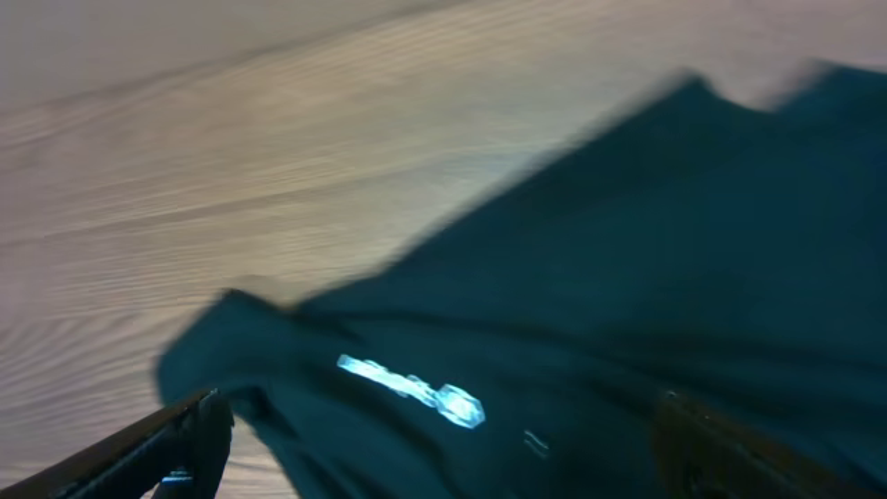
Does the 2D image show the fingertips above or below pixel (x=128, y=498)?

above

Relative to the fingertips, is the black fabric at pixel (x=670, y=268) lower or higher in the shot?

higher

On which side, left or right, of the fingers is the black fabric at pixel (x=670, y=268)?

right

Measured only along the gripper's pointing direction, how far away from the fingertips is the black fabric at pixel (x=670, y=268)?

approximately 19.6 centimeters

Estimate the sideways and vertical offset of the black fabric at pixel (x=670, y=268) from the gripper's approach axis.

15.3 centimeters to the right; 6.6 centimeters down

